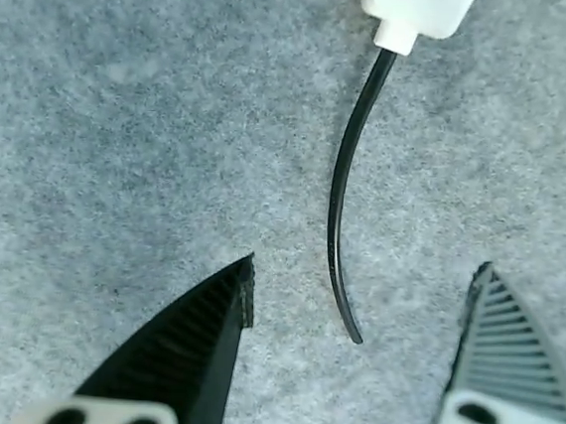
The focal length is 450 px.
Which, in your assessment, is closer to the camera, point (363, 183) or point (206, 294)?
point (206, 294)

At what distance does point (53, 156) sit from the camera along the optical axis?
0.686 ft

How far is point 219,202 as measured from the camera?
212 mm

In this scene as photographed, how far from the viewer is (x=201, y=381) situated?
9.0cm

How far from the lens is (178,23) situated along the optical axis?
7.49 inches

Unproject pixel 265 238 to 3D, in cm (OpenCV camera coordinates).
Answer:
(-0.8, 1.3, 21.7)

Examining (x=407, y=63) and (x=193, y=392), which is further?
(x=407, y=63)

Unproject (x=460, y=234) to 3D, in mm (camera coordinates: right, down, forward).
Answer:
(82, 11, 209)

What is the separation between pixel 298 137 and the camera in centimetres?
20.2

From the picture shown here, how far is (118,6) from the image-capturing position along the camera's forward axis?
0.621 ft

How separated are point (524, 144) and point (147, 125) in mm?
166

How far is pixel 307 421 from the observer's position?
9.71 inches

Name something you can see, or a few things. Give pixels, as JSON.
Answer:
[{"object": "loose cord", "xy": [332, 220]}]

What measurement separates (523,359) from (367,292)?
0.135 metres

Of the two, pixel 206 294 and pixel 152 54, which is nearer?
pixel 206 294

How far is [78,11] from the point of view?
0.625 ft

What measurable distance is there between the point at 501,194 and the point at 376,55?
0.084 meters

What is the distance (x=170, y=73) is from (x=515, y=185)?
0.161 meters
